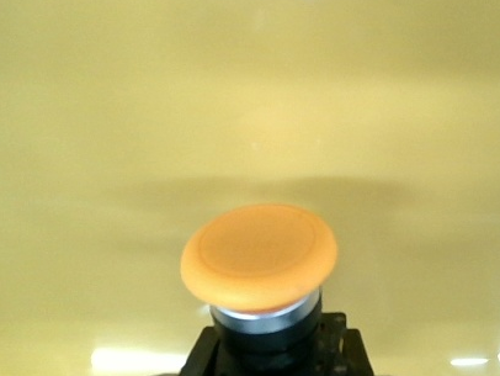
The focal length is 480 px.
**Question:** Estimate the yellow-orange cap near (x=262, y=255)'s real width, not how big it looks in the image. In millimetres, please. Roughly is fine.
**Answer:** 41 mm

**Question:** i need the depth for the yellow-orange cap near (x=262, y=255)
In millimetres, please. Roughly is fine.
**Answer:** 124 mm

